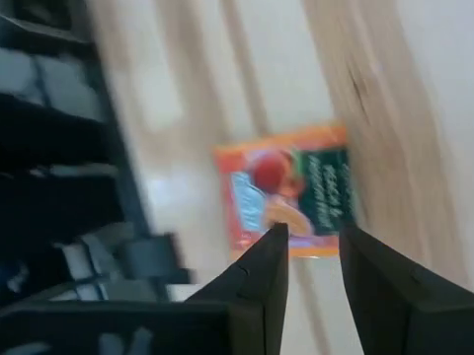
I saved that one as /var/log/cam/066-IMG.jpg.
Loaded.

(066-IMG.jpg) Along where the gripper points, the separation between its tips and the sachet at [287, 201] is 5 centimetres.
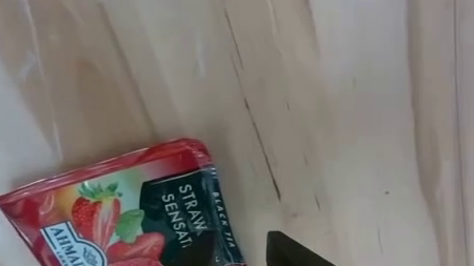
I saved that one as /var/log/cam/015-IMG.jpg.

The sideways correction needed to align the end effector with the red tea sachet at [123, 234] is 4 centimetres left.
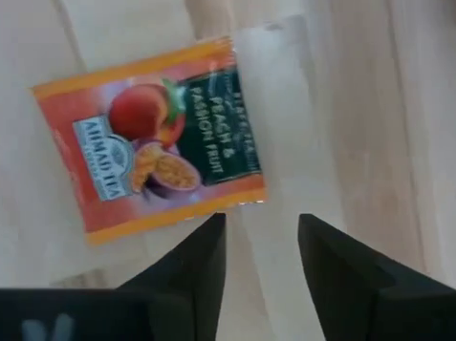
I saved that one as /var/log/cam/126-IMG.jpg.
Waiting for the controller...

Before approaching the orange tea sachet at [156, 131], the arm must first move 4 centimetres left and 3 centimetres up.
